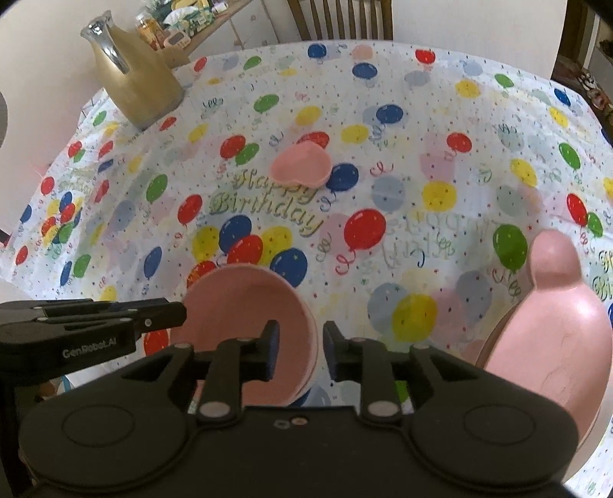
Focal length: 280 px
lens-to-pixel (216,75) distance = 515 mm
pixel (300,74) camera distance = 441 mm
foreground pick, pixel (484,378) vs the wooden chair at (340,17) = pixel (484,378)
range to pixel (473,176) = 288 mm
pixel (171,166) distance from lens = 423 mm
